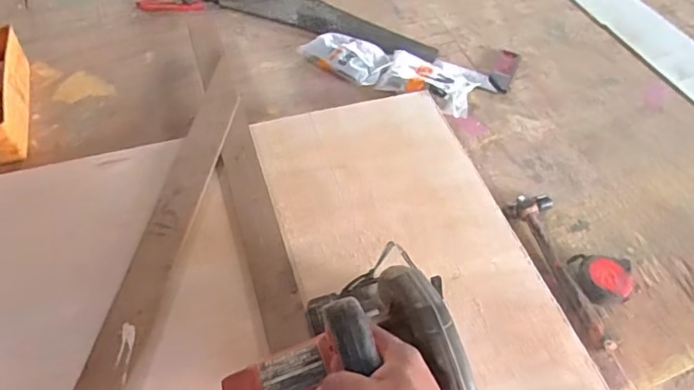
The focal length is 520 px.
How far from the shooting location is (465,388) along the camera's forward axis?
437 millimetres

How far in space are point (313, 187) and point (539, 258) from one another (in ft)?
1.128

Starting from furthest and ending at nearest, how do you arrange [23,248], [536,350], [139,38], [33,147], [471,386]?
[139,38], [33,147], [23,248], [536,350], [471,386]

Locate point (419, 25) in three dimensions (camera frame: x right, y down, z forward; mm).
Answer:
(153, -359, 1103)

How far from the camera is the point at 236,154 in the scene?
0.797 meters

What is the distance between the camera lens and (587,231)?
2.590 ft

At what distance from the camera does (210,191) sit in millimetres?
752

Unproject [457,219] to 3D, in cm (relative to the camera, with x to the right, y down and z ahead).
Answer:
(15.8, 3.5, 73.8)

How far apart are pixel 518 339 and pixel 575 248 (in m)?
0.212

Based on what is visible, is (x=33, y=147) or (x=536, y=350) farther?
(x=33, y=147)

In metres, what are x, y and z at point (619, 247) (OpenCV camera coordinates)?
(0.410, 0.079, 0.777)

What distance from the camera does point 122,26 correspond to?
3.348 feet

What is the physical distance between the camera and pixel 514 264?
0.699 meters

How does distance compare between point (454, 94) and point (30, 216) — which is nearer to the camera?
point (30, 216)

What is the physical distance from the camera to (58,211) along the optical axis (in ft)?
2.428

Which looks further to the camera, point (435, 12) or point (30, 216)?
point (435, 12)

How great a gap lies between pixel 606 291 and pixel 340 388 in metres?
0.470

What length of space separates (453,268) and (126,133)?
57.1cm

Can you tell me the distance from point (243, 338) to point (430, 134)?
0.430 metres

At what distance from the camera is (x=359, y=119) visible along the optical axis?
2.801ft

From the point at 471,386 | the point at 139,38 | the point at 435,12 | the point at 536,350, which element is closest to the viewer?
the point at 471,386

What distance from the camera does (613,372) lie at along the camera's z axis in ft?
2.159

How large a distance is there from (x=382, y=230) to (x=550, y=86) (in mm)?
511
